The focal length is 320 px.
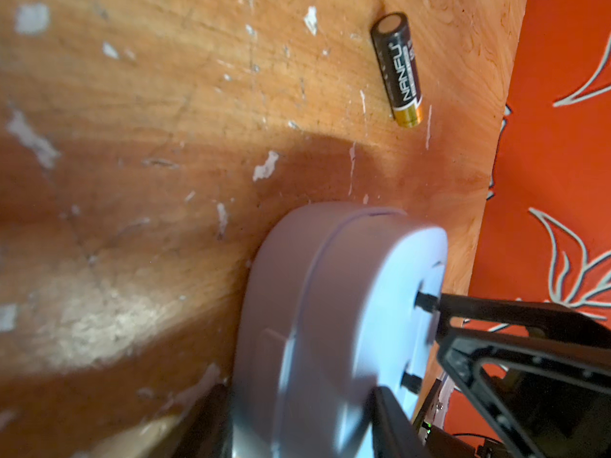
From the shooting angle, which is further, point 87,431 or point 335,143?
point 335,143

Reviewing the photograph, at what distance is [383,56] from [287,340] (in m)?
0.11

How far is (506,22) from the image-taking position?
372 millimetres

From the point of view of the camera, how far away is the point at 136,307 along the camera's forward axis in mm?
71

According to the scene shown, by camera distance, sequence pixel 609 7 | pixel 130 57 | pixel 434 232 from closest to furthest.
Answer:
pixel 130 57
pixel 434 232
pixel 609 7

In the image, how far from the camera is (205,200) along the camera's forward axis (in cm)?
8.0

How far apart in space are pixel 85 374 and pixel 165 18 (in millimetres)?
67

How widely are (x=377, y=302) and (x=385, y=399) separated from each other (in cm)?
2.6

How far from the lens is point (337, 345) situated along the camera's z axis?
7.8 cm

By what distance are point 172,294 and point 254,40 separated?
2.44 inches

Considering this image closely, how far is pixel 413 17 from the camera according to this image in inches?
6.17

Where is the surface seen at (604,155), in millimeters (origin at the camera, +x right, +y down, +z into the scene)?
(463, -106, 494)

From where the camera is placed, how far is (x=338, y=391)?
3.05 inches

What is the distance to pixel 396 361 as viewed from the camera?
4.07 inches

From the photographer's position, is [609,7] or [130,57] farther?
[609,7]

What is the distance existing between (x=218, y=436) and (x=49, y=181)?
63 mm

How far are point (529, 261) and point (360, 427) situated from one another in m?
0.61

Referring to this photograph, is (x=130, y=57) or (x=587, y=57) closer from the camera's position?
(x=130, y=57)

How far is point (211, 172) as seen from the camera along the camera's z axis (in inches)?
3.12

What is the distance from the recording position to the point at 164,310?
0.08 meters

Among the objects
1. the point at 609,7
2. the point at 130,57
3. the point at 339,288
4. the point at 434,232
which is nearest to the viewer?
the point at 130,57

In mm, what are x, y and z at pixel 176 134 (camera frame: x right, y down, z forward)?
(-28, -19, 70)

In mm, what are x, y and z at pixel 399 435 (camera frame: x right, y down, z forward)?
(22, 44, 76)
